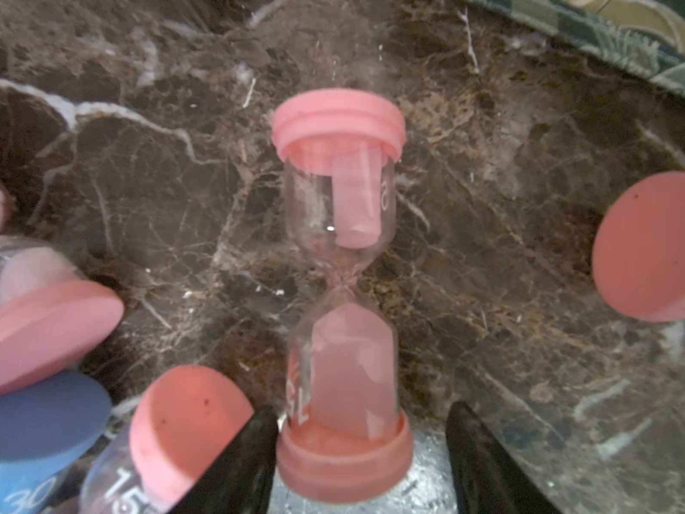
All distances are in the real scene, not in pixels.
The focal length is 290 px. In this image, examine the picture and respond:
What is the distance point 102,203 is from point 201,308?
0.062 metres

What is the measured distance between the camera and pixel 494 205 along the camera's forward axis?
0.363 feet

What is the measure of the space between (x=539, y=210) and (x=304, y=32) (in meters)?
0.119

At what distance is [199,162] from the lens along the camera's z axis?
0.419 feet

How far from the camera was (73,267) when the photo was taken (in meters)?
0.118

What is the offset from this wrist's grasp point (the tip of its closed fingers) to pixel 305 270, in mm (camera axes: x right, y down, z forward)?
(-22, -45, 25)

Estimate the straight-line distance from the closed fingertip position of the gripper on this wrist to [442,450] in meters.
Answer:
0.042

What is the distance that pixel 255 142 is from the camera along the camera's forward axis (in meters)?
0.125

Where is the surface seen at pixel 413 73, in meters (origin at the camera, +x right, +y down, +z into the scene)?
(0.030, -0.070, 0.116)

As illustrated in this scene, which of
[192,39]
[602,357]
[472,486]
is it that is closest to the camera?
[472,486]

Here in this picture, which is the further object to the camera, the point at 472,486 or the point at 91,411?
the point at 91,411

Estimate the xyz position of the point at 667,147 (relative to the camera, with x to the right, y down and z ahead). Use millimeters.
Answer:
(126, -40, 102)

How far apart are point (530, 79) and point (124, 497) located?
192mm

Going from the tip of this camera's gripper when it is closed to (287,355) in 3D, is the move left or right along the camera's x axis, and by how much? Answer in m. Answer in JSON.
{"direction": "left", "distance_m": 0.030}

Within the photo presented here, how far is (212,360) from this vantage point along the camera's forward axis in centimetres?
12.5

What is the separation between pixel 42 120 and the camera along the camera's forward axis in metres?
0.138

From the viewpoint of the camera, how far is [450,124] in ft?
0.372

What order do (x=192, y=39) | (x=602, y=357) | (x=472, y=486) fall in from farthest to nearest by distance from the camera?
1. (x=192, y=39)
2. (x=602, y=357)
3. (x=472, y=486)

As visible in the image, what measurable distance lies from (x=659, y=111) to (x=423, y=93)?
92 mm

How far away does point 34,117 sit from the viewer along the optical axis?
0.455 ft

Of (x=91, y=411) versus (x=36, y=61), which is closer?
(x=91, y=411)

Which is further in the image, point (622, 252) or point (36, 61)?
point (36, 61)

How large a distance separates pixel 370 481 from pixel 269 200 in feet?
0.323

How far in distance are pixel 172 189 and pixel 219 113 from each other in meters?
0.036

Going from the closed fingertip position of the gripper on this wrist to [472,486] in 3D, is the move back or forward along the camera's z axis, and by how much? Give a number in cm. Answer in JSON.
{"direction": "back", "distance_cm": 2.1}

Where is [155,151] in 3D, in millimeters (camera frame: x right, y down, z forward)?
(-81, -42, 131)

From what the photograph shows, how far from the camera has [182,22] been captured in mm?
130
